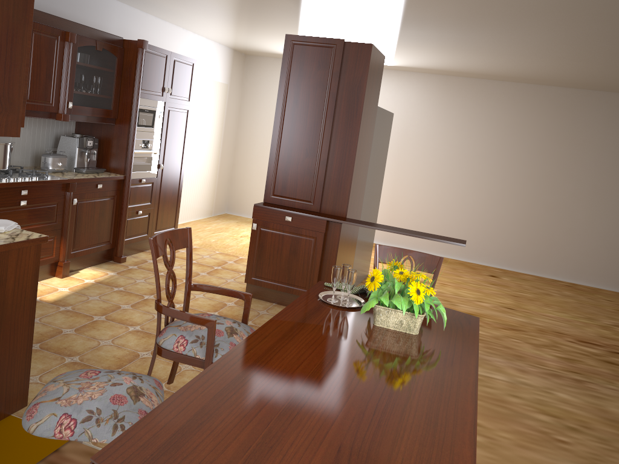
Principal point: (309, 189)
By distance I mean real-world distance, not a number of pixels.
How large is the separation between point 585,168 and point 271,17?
14.6ft

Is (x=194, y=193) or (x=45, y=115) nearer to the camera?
(x=45, y=115)

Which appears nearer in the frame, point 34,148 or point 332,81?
point 332,81

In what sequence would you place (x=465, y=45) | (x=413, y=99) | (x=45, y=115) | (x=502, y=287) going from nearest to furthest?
(x=45, y=115)
(x=465, y=45)
(x=502, y=287)
(x=413, y=99)

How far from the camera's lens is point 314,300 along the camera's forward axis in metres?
2.23

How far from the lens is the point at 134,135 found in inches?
190

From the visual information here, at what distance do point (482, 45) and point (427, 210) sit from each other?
2.99 m

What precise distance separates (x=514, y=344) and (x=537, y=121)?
11.9 feet

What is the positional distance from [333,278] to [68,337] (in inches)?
77.0

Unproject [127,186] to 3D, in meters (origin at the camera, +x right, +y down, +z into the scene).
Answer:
(-1.65, -0.02, 4.86)

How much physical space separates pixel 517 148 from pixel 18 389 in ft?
20.6

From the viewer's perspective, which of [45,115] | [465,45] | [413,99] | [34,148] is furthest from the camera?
[413,99]

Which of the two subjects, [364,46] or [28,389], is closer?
[28,389]

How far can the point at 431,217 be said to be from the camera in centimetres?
741

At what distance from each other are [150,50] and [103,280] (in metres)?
2.13

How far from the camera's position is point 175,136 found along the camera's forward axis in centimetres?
559

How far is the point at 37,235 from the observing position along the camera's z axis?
95.3 inches

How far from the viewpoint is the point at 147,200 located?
5.30 metres

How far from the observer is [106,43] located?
455cm

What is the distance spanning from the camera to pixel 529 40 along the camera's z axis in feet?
14.6

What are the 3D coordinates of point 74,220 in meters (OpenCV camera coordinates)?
(-1.93, 0.25, 4.37)

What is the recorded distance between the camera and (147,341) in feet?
11.1

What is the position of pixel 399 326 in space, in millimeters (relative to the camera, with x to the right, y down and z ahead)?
(339, 516, 2007)
